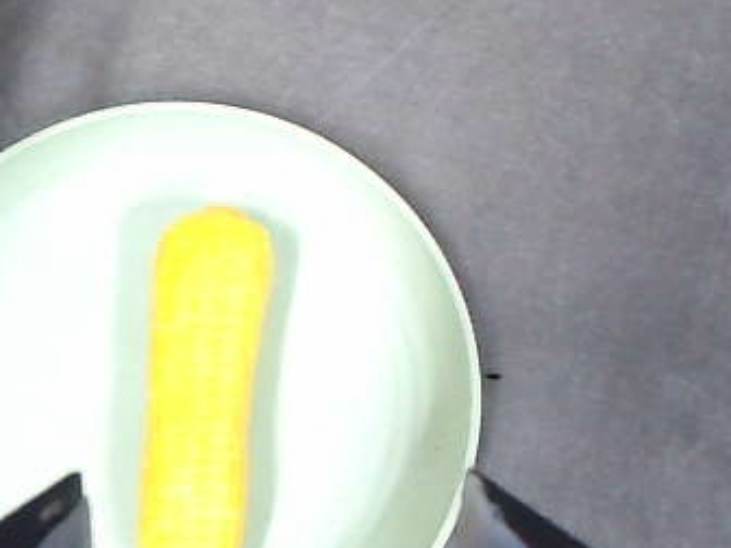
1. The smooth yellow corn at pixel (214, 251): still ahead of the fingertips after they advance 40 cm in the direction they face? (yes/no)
no
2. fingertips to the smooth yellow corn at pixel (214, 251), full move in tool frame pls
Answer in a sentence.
The gripper should go 2.0 cm to the left, 2.5 cm down and 18.6 cm forward.
